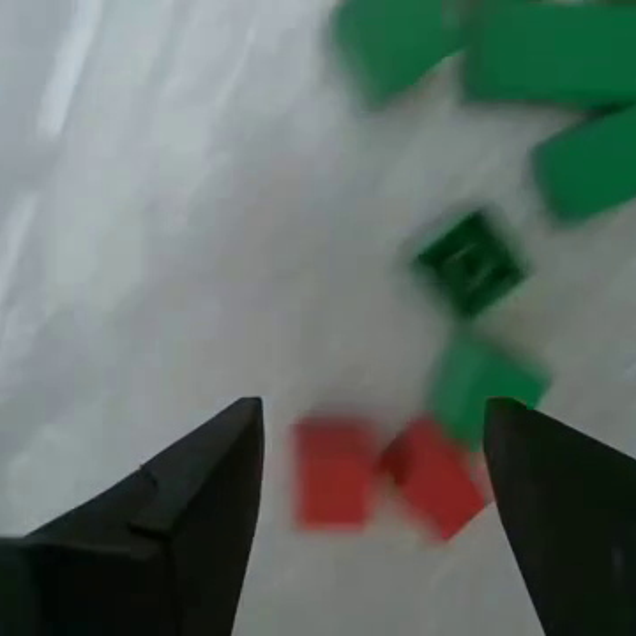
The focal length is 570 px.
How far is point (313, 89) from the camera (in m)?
0.197
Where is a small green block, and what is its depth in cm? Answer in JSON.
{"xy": [467, 264], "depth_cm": 21.2}
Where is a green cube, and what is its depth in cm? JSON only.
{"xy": [396, 36], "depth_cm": 16.7}
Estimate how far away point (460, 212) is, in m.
0.210
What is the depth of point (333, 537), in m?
0.251
